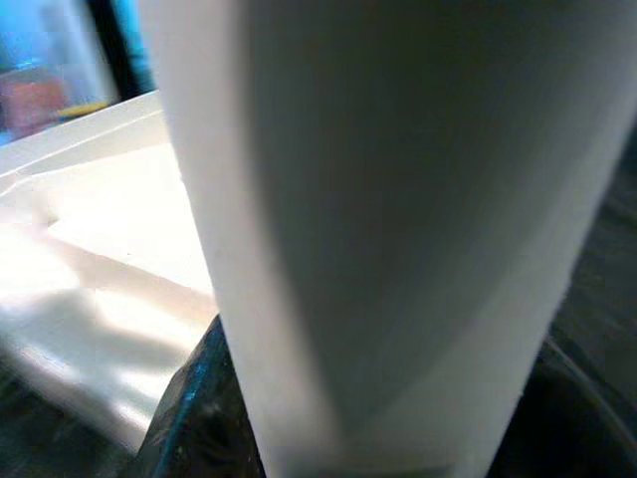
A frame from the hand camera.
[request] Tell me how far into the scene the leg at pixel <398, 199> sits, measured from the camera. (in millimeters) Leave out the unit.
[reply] 48
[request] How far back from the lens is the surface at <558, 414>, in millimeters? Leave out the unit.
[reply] 61
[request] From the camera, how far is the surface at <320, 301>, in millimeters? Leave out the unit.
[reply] 56
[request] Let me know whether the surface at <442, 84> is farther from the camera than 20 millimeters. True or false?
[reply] True
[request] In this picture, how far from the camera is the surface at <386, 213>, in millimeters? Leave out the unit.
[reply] 49
